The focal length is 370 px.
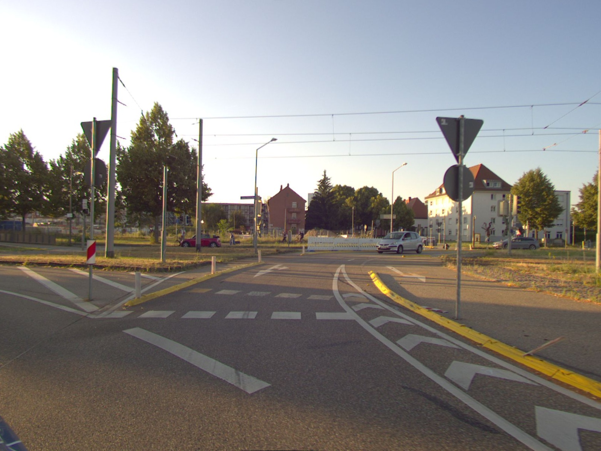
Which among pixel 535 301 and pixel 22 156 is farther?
pixel 22 156

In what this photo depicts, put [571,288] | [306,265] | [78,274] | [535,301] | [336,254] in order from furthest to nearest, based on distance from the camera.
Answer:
[336,254]
[306,265]
[78,274]
[571,288]
[535,301]

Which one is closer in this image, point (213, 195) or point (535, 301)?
point (535, 301)

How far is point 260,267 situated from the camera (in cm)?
1528

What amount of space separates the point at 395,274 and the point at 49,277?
431 inches

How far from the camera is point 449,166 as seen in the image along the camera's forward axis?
20.1 ft

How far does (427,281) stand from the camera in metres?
10.8

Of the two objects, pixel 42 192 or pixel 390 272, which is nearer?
pixel 390 272

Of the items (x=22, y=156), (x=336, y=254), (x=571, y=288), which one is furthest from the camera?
(x=22, y=156)

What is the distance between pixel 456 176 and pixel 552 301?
12.1 ft

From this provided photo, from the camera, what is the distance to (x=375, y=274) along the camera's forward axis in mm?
11880

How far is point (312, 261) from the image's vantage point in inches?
744

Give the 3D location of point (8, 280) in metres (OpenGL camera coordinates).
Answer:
(-8.66, -1.58, -10.64)

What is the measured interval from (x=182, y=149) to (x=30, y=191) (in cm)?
1971

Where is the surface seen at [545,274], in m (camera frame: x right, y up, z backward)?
(7.42, -1.44, -11.80)

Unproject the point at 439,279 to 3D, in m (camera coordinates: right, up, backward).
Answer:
(4.12, -1.56, -11.43)

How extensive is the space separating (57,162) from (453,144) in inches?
1832

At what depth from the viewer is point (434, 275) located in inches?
481

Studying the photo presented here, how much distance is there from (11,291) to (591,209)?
2437 inches

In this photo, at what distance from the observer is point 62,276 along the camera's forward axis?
1148 centimetres

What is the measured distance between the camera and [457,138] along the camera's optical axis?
20.5ft

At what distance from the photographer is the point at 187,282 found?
10.3 metres

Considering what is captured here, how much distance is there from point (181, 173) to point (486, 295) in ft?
115
